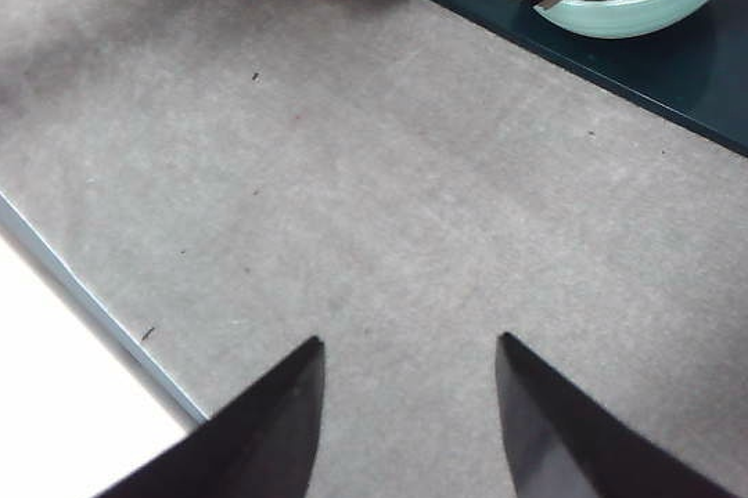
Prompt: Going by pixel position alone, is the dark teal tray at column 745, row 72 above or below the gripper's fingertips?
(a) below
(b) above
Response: (b)

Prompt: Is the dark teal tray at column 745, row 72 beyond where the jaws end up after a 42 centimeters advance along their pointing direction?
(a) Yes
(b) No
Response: (b)

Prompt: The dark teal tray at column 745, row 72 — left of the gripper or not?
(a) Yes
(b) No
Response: (b)

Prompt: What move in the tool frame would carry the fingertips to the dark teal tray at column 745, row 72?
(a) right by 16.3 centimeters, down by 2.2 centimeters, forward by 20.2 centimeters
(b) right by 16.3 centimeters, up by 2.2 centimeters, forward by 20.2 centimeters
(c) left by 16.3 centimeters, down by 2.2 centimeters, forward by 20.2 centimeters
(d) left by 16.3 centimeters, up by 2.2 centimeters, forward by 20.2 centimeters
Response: (b)

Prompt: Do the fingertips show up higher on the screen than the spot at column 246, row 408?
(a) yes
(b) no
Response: (a)

